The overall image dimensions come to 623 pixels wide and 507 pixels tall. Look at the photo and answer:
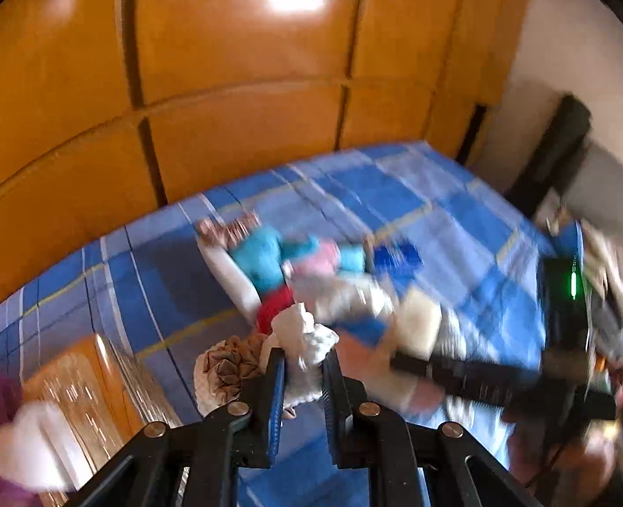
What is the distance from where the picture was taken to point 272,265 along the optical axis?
0.272m

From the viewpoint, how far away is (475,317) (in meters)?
0.310

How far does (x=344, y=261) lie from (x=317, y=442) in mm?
191

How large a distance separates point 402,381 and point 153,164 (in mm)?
420

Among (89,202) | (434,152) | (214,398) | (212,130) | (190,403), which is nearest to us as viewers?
(214,398)

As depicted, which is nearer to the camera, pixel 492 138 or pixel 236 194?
pixel 236 194

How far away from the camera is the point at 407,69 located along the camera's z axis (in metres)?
0.534

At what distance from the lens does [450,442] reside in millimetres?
53

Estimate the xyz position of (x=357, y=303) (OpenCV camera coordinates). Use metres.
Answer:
(0.045, 0.049, 0.262)

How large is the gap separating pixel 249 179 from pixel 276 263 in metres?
0.232

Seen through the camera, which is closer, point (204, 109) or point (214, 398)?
point (214, 398)

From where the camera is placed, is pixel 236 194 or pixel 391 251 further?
pixel 236 194

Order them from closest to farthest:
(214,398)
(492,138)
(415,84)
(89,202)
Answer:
(214,398) < (89,202) < (415,84) < (492,138)

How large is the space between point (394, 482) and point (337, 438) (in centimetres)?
2.4

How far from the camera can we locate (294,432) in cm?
20.0

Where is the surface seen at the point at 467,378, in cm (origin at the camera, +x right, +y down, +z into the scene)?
(9.2, 6.9, 12.7)

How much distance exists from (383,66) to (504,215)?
429 millimetres

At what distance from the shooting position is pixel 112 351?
0.142 meters

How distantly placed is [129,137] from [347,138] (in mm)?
453

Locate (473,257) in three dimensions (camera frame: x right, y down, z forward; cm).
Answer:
(26.7, 0.0, 39.4)

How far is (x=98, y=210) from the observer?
0.315 meters

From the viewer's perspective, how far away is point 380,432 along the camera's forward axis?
2.37 inches

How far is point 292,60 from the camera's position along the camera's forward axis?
0.371m
